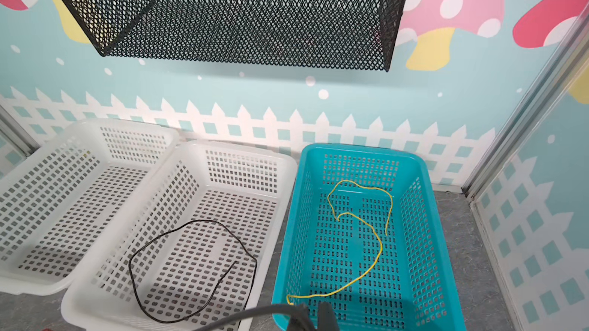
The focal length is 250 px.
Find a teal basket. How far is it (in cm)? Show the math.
Pixel: (442, 259)
Endpoints: (285, 235), (449, 260)
Size in pixels = sqrt((449 - 285)**2 + (260 - 235)**2) = 166 px
Physical size ~ 26.7 cm
Depth = focal length * physical size / size in pixels = 250 * 26.7 / 166 = 40.2 cm
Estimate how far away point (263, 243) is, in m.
0.52
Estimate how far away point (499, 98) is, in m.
0.51
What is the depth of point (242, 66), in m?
0.51
